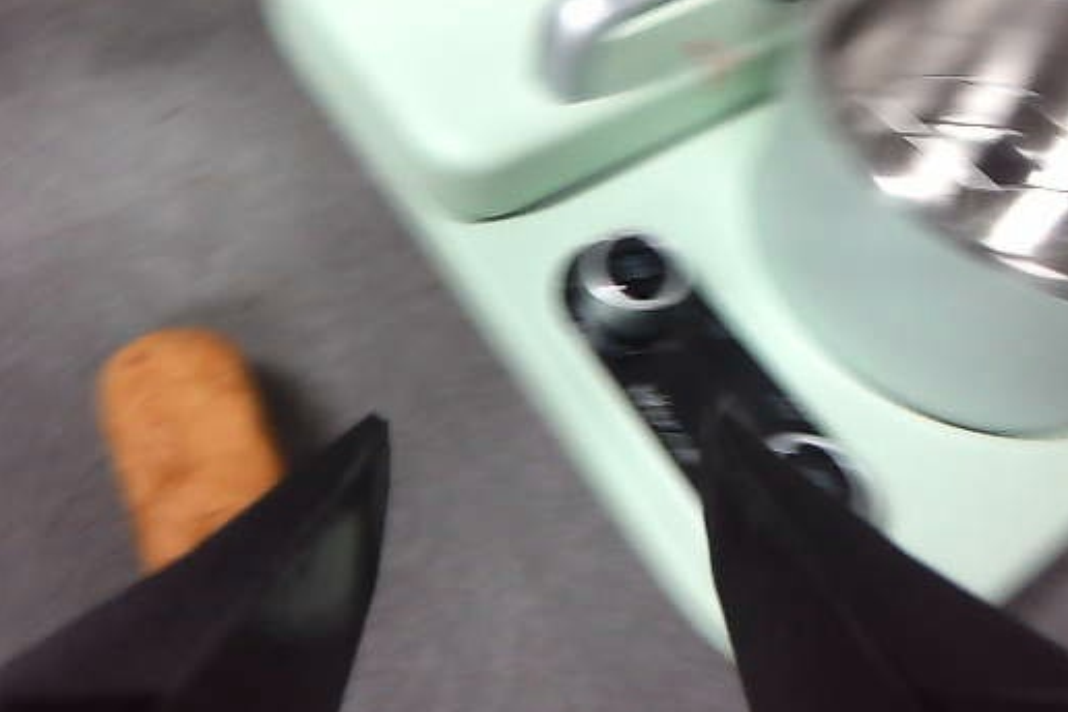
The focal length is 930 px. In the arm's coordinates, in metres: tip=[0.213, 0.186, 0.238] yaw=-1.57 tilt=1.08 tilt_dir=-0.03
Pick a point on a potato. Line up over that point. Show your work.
Potato: at (185, 433)
Spot straight below the gripper: below the image
Error right in the image ~ -0.101 m
Error up in the image ~ 0.081 m
Image right, in the arm's axes = (cos(yaw), sin(yaw)) = (cos(-1.57), sin(-1.57)) = (0.001, -1.000)
Image up, in the arm's axes = (-sin(yaw), cos(yaw)) = (1.000, 0.001)
Move = error right * image right + error up * image up = -0.101 * (0.001, -1.000) + 0.081 * (1.000, 0.001) = (0.081, 0.101) m
New position = tip + move = (0.213, 0.186) + (0.081, 0.101) = (0.294, 0.287) m
Distance to move = sqrt(0.081**2 + 0.101**2) = 0.129 m
Lined up before moving (within 0.02 m)? 0.129 >= 0.02, so no
